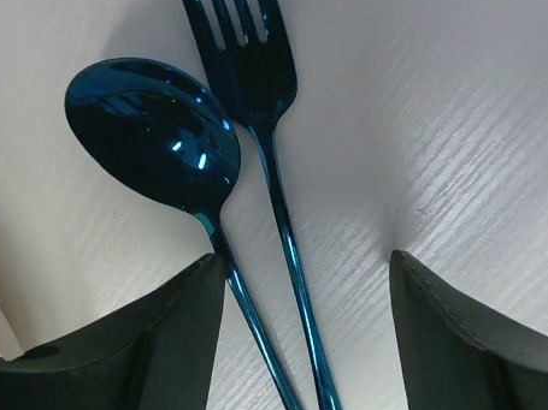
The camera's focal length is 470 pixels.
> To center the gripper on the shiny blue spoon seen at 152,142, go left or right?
left
